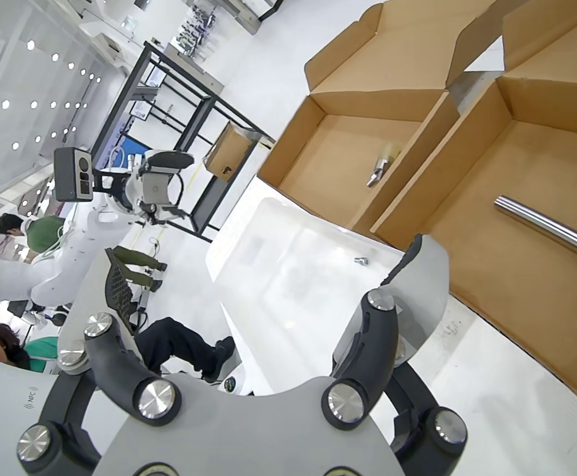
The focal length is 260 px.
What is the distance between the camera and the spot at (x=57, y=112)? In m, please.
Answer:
4.168 m.
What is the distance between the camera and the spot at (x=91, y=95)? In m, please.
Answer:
4.336 m.
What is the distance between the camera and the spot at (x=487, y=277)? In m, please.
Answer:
0.270 m.
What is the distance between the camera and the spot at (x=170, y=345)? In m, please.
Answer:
1.005 m.
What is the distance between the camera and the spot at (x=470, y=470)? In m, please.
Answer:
0.226 m.
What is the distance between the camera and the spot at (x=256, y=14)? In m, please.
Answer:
3.676 m.
